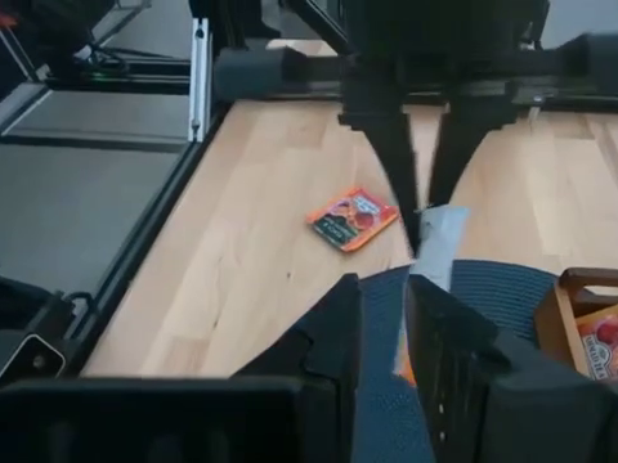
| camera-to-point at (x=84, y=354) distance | 351 millimetres |
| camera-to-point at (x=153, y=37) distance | 2638 millimetres |
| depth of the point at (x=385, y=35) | 156 millimetres |
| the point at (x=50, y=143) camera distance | 2023 millimetres |
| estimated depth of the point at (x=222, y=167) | 500 millimetres |
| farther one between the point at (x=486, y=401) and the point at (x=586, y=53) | the point at (x=586, y=53) |
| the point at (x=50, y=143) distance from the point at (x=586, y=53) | 2302 millimetres |
